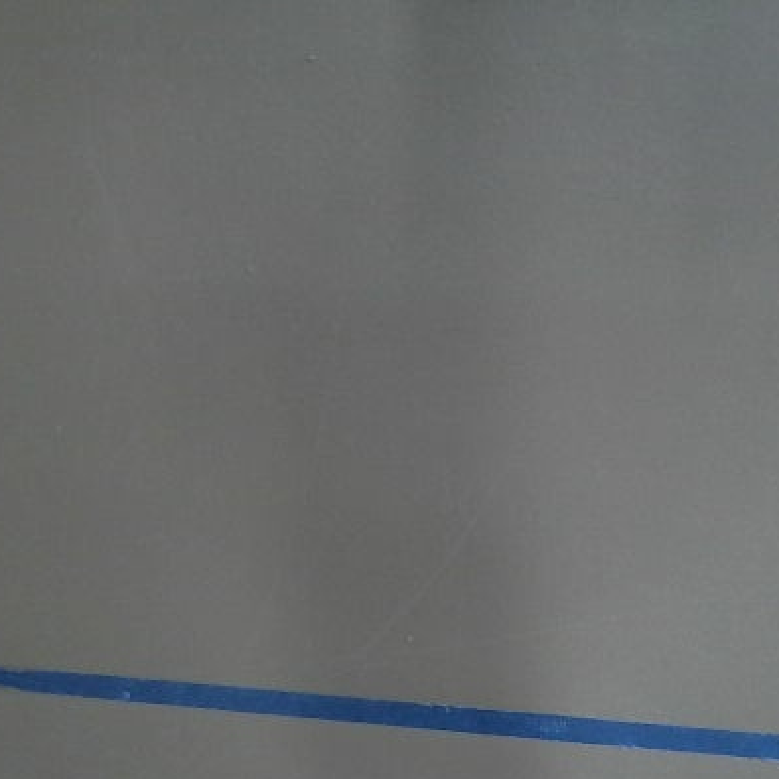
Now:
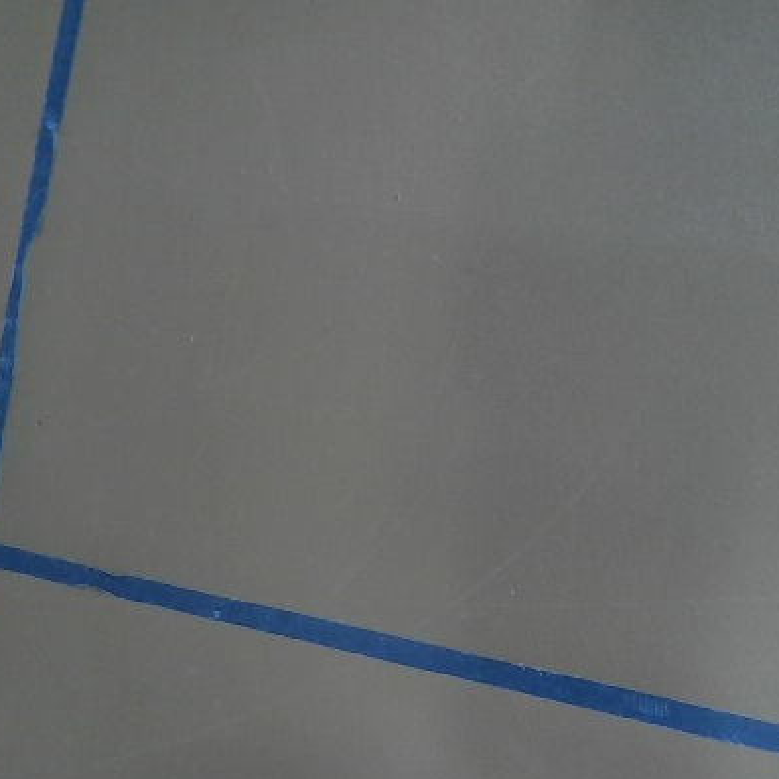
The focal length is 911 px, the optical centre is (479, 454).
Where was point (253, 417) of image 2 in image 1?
[134, 500]
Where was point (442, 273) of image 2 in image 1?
[303, 341]
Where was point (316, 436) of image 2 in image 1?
[200, 513]
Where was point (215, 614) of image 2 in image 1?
[125, 695]
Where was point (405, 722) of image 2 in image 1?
[325, 771]
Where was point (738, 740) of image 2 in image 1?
[631, 743]
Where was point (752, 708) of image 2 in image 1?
[640, 714]
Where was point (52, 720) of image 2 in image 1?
out of view
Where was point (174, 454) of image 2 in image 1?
[58, 546]
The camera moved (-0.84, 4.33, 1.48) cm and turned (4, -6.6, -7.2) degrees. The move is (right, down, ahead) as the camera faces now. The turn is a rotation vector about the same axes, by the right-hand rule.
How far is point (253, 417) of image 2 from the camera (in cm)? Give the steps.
In image 1: (134, 500)
Lens distortion: small
With the camera's turn undone = (134, 500) rotated by (-4, 6.6, 7.2) degrees = (241, 525)
Parallax in y = 525 - 417 = 108 px
Pixels from centre = 525 - 454 = 71 px
Depth = (focal length * move down - pixels from centre * move ahead) / parallax = (911 * 4.33 - 71 * 1.48) / 108 = (3944.63 - 105.08) / 108 = 3839.55 / 108 = 35.6 cm
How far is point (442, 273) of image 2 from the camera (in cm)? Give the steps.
In image 1: (303, 341)
Lens distortion: small
With the camera's turn undone = (303, 341) rotated by (-4, 6.6, 7.2) degrees = (422, 392)
Parallax in y = 392 - 273 = 119 px
Pixels from centre = 392 - 454 = -62 px
Depth = (focal length * move down - pixels from centre * move ahead) / parallax = (911 * 4.33 - (-62) * 1.48) / 119 = (3944.63 - (-91.76)) / 119 = 4036.39 / 119 = 33.9 cm
